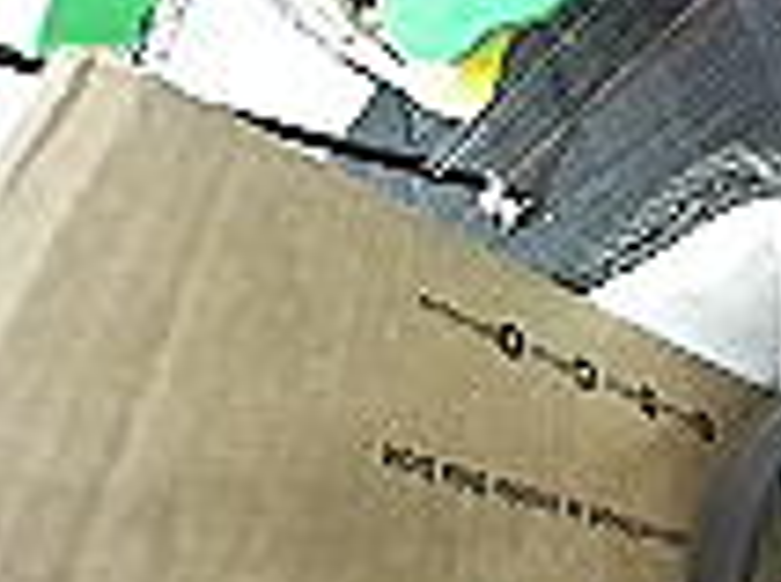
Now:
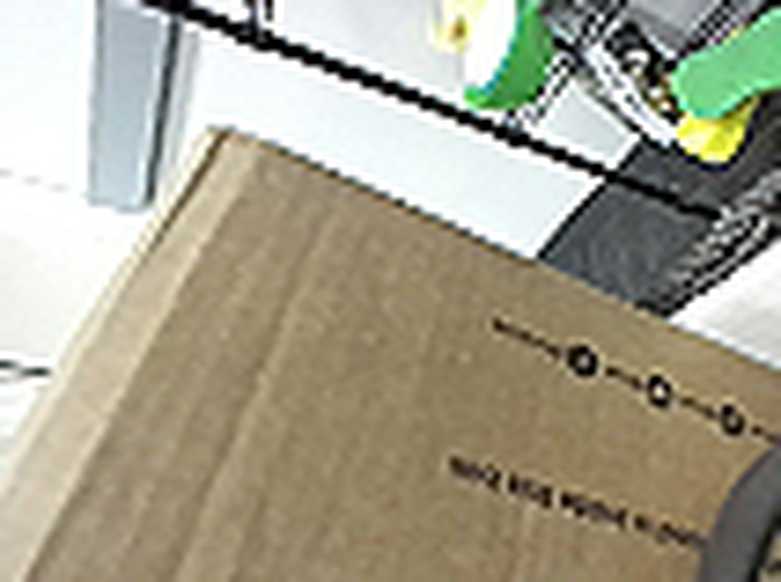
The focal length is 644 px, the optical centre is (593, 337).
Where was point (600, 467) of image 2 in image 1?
[532, 452]
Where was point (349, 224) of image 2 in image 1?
[256, 179]
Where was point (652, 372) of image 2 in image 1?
[575, 351]
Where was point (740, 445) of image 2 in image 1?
[659, 425]
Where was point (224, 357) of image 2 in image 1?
[110, 334]
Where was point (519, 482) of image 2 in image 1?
[453, 470]
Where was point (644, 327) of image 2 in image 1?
[565, 306]
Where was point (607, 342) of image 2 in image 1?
[533, 321]
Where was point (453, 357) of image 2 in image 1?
[379, 335]
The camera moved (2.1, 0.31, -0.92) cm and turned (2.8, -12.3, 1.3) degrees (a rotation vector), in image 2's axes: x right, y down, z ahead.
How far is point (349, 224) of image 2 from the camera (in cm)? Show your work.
Same point in image 1: (256, 179)
Lens distortion: small
Corrected for the turn = (256, 179) rotated by (-2.8, 12.3, -1.3) degrees = (416, 229)
Parallax in x = 416 - 349 = 67 px
Pixels from centre = 416 - 593 = -177 px
Depth = (focal length · move right - pixels from centre · move ahead) / parallax = (644 · 2.1 - (-177) · (-0.92)) / 67 = (1352.4 - 162.84) / 67 = 1189.56 / 67 = 17.8 cm
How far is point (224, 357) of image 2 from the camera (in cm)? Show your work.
Same point in image 1: (110, 334)
Lens distortion: small
Corrected for the turn = (110, 334) rotated by (-2.8, 12.3, -1.3) degrees = (299, 372)
Parallax in x = 299 - 224 = 75 px
Pixels from centre = 299 - 593 = -294 px
Depth = (focal length · move right - pixels from centre · move ahead) / parallax = (644 · 2.1 - (-294) · (-0.92)) / 75 = (1352.4 - 270.48) / 75 = 1081.92 / 75 = 14.4 cm
